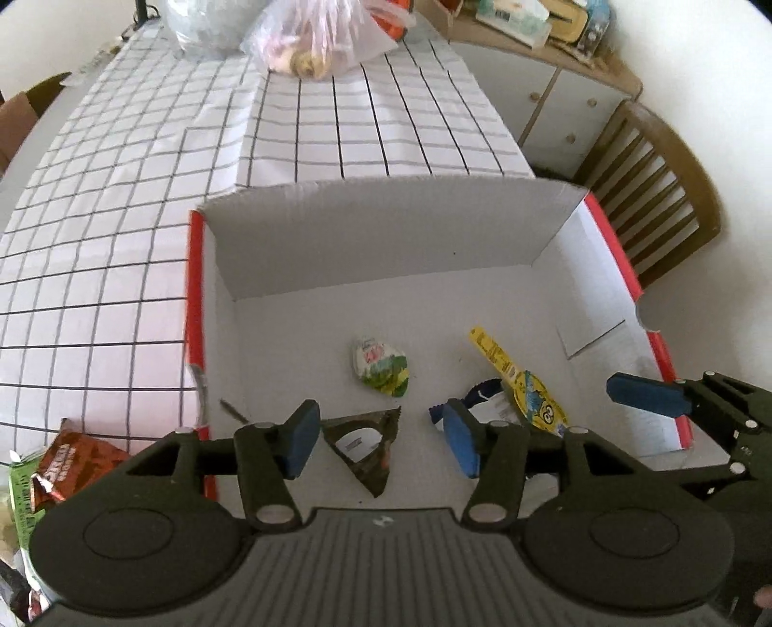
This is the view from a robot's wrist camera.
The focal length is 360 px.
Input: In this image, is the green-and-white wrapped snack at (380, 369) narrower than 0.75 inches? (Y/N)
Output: N
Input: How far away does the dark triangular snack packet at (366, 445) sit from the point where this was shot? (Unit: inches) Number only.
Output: 7.8
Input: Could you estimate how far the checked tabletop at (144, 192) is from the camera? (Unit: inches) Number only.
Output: 11.7
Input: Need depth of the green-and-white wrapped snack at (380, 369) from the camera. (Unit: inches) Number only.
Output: 9.6
